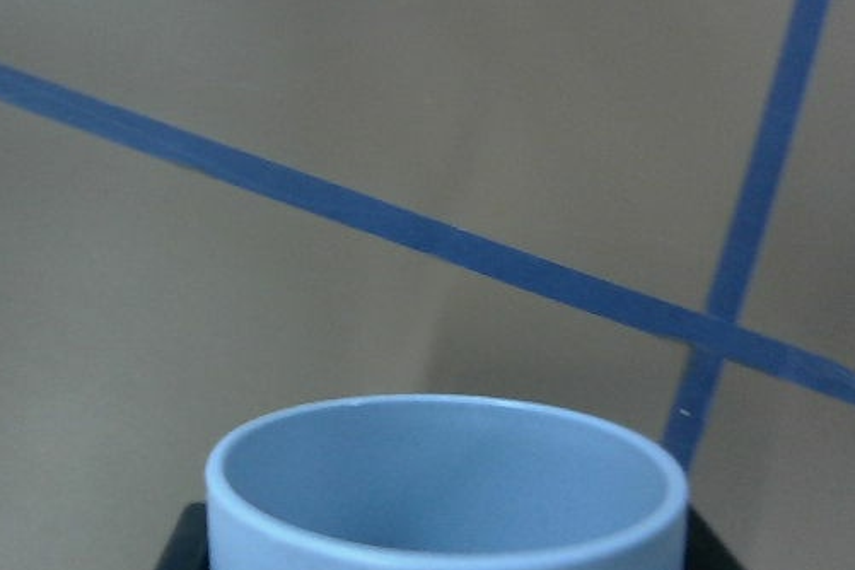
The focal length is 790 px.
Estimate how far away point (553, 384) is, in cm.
22.4
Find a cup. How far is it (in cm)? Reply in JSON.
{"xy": [393, 521], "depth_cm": 15.4}
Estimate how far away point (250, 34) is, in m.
0.231
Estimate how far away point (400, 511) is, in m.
0.155
